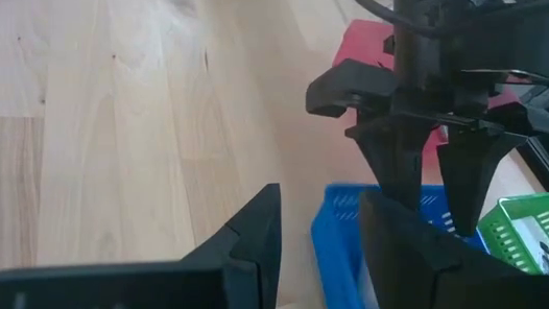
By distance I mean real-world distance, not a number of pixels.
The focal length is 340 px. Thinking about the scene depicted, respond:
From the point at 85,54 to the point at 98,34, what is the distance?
31 mm

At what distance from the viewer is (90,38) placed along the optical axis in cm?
32.5

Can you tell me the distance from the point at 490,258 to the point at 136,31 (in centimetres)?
36.9

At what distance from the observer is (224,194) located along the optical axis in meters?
0.286

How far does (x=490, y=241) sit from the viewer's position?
0.340m

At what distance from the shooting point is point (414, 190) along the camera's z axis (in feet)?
0.671

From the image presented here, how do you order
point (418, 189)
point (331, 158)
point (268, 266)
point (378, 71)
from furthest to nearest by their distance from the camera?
1. point (331, 158)
2. point (418, 189)
3. point (378, 71)
4. point (268, 266)

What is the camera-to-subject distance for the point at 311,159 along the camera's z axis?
1.124 ft

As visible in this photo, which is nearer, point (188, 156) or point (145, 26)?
point (188, 156)

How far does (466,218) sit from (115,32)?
13.81 inches

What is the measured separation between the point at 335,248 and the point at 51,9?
33.3cm

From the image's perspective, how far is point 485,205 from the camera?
1.351ft

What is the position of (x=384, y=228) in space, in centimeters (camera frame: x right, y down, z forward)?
(2.8, 1.8, 8.3)

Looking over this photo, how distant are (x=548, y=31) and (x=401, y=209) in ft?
0.501

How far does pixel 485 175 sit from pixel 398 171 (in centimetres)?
7.2

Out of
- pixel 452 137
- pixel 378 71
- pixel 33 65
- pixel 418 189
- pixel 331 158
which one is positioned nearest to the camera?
pixel 378 71

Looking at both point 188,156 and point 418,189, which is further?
point 188,156

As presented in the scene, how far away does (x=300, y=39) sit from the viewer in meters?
0.456

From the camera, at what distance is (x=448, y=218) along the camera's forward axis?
1.007 ft

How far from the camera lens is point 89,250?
0.228 m

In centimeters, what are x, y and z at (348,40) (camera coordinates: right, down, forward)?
(8.9, -13.8, 40.2)

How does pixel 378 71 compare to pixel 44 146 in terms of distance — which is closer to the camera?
pixel 378 71

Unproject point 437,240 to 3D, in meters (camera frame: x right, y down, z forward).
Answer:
(0.035, 0.018, 0.070)
